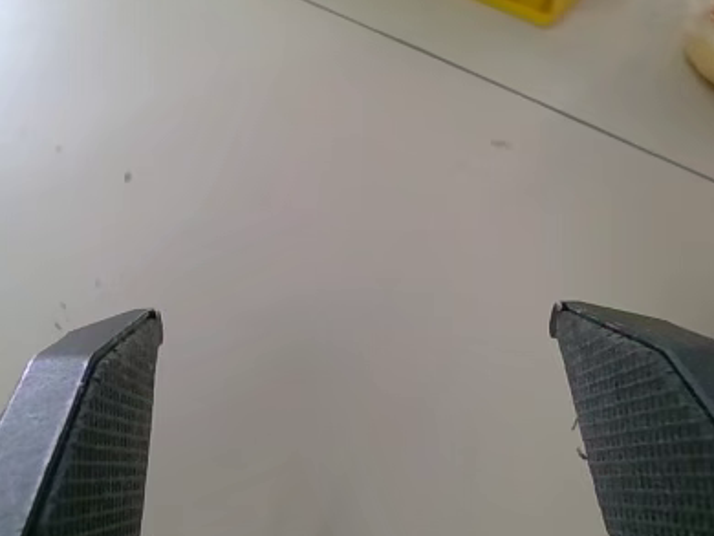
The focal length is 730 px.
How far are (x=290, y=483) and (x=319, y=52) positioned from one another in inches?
8.06

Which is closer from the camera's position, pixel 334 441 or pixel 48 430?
pixel 48 430

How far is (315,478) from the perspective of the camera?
0.505 ft

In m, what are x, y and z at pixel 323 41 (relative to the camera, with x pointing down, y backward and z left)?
(-0.096, -0.312, 0.015)

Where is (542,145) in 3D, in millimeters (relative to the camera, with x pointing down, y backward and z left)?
(-46, -280, -69)

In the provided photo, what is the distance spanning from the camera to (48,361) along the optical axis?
0.246 feet

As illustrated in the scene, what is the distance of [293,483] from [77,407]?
9.0 centimetres

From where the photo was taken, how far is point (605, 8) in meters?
0.387

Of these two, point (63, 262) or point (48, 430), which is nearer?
point (48, 430)

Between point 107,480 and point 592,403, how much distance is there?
0.061 m

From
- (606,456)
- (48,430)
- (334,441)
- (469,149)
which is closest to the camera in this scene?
(48,430)

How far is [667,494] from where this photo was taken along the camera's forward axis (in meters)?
0.076

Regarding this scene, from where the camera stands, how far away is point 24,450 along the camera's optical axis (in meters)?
0.063

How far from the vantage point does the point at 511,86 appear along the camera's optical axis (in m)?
0.309

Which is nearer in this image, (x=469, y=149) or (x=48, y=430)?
(x=48, y=430)

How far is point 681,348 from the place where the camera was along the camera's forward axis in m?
0.079

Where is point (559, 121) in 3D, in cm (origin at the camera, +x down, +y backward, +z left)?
(-5.7, -29.5, -7.8)

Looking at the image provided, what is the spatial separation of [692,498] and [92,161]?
0.654ft

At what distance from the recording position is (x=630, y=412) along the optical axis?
85 mm

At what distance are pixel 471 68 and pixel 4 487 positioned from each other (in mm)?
286

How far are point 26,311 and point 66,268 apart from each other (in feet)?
0.059

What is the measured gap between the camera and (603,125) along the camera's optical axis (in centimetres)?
29.8

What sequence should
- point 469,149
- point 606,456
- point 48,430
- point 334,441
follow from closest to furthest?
point 48,430
point 606,456
point 334,441
point 469,149
